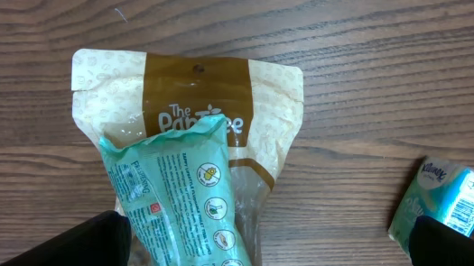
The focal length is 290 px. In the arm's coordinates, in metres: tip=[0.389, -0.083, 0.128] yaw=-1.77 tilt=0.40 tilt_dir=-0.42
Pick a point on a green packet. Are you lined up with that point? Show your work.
Green packet: at (169, 172)
Where the gripper would land: (251, 165)
Gap right in the image ≈ -0.046 m
Gap up in the image ≈ 0.004 m
Image right, in the arm's axes = (cos(yaw), sin(yaw)) = (cos(-1.77), sin(-1.77)) = (-0.198, -0.980)
Image up, in the arm's axes = (-sin(yaw), cos(yaw)) = (0.980, -0.198)
Move = gap right * image right + gap up * image up = -0.046 * (-0.198, -0.980) + 0.004 * (0.980, -0.198) = (0.013, 0.044) m
Target = tip + move = (0.389, -0.083) + (0.013, 0.044) = (0.402, -0.039) m
Distance to move = sqrt(0.013^2 + 0.044^2) = 0.046 m
Lined up (within 0.02 m)? 0.046 >= 0.02, so no
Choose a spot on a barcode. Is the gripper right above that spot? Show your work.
Barcode: at (466, 211)
Where the gripper would land: (251, 165)
Gap right in the image ≈ 0.139 m
Gap up in the image ≈ -0.027 m
Image right, in the arm's axes = (cos(yaw), sin(yaw)) = (cos(-1.77), sin(-1.77)) = (-0.198, -0.980)
Image up, in the arm's axes = (-sin(yaw), cos(yaw)) = (0.980, -0.198)
Move = gap right * image right + gap up * image up = 0.139 * (-0.198, -0.980) + (-0.027) * (0.980, -0.198) = (-0.054, -0.131) m
Target = tip + move = (0.389, -0.083) + (-0.054, -0.131) = (0.335, -0.214) m
Distance to move = sqrt((-0.054)^2 + (-0.131)^2) = 0.142 m
Lined up (within 0.02 m)? 0.142 >= 0.02, so no
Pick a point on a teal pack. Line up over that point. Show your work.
Teal pack: at (450, 195)
Where the gripper would land: (251, 165)
Gap right in the image ≈ 0.131 m
Gap up in the image ≈ -0.017 m
Image right, in the arm's axes = (cos(yaw), sin(yaw)) = (cos(-1.77), sin(-1.77)) = (-0.198, -0.980)
Image up, in the arm's axes = (-sin(yaw), cos(yaw)) = (0.980, -0.198)
Move = gap right * image right + gap up * image up = 0.131 * (-0.198, -0.980) + (-0.017) * (0.980, -0.198) = (-0.043, -0.125) m
Target = tip + move = (0.389, -0.083) + (-0.043, -0.125) = (0.346, -0.208) m
Distance to move = sqrt((-0.043)^2 + (-0.125)^2) = 0.132 m
Already lined up (within 0.02 m)? 0.132 >= 0.02, so no
